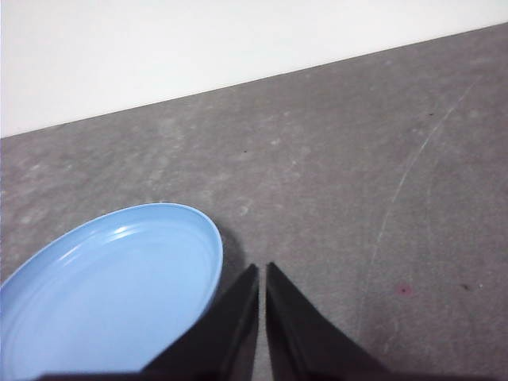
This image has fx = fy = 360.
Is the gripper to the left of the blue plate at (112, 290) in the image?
No
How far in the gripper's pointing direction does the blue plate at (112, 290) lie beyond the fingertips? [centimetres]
About 14.9 cm
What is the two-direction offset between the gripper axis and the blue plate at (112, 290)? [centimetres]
Left 12.6 cm, down 11.8 cm
